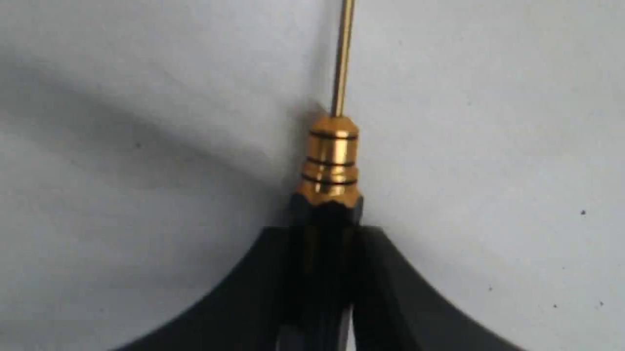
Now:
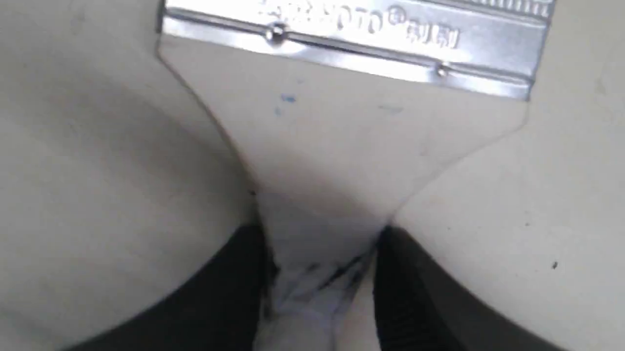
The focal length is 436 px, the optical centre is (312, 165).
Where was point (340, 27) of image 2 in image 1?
out of view
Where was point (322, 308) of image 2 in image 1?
out of view
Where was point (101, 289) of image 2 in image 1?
out of view
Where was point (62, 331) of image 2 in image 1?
out of view
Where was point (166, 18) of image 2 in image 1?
out of view
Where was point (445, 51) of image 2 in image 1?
out of view
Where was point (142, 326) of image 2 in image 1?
on the gripper
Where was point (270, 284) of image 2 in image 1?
moved
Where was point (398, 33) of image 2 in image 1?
out of view
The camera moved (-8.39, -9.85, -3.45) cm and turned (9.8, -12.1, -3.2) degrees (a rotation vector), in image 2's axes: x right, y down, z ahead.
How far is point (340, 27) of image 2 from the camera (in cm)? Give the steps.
Same point in image 1: out of view, so can't triangulate
Depth by eye ≈ 9.8 cm
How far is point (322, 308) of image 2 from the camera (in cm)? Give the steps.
Same point in image 1: out of view, so can't triangulate
Depth by eye ≈ 11.5 cm
